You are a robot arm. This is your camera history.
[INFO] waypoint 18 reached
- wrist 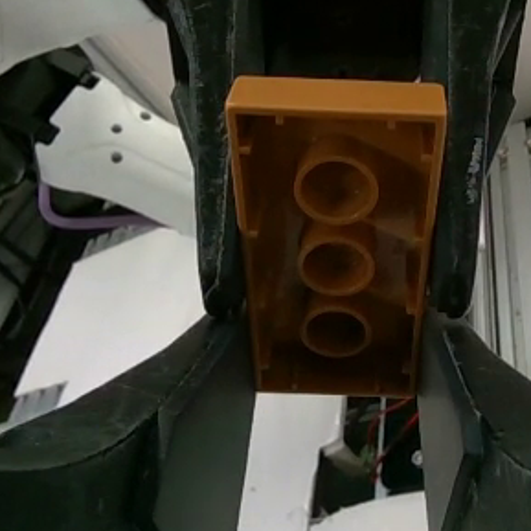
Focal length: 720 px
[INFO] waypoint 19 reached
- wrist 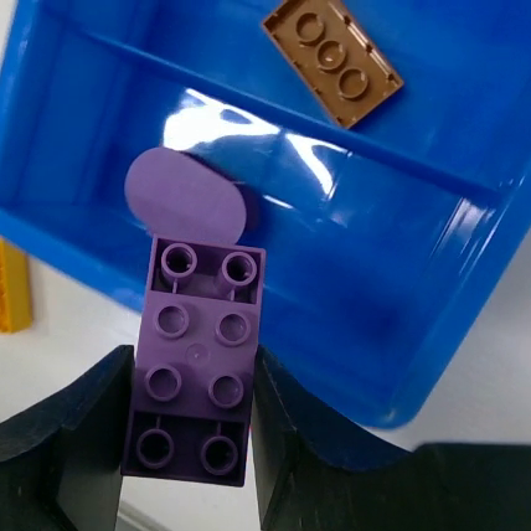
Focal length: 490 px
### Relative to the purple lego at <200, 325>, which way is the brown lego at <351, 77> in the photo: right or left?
right

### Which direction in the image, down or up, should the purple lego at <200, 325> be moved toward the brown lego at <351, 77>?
up

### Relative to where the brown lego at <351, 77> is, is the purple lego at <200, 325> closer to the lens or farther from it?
closer

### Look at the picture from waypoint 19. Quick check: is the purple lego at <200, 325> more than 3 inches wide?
no

